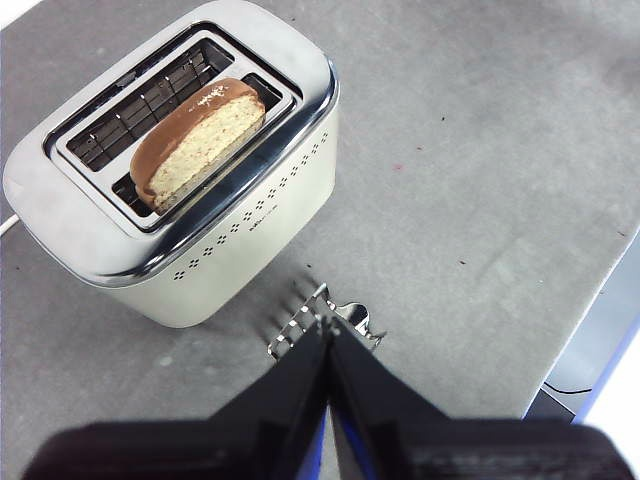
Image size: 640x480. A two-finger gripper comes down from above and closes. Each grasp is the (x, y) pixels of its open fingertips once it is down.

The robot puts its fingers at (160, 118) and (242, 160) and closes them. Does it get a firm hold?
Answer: Yes

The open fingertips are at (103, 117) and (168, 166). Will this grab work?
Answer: No

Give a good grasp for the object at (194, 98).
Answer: [[134, 141], [206, 188]]

